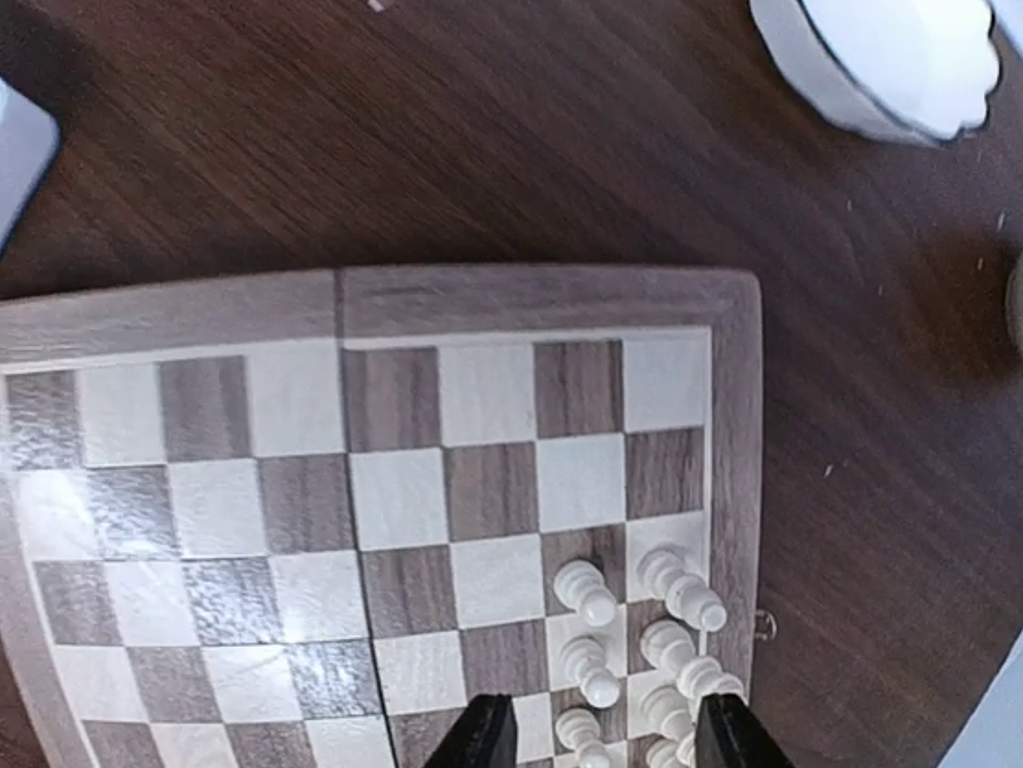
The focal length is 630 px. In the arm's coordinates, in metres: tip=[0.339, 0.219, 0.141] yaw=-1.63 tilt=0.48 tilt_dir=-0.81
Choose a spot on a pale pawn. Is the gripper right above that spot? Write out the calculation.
Pale pawn: at (580, 590)
Where the gripper would land: (492, 547)
Error right in the picture ~ 0.027 m
Error up in the picture ~ -0.016 m
Picture right, in the arm's axes = (cos(yaw), sin(yaw)) = (cos(-1.63), sin(-1.63)) = (-0.059, -0.998)
Picture up, in the arm's axes = (-sin(yaw), cos(yaw)) = (0.998, -0.059)
Move = error right * picture right + error up * picture up = 0.027 * (-0.059, -0.998) + (-0.016) * (0.998, -0.059) = (-0.018, -0.026) m
Goal = tip + move = (0.339, 0.219) + (-0.018, -0.026) = (0.321, 0.193) m
Distance to move = sqrt((-0.018)**2 + (-0.026)**2) = 0.032 m
Lined up (within 0.02 m)? 0.032 >= 0.02, so no
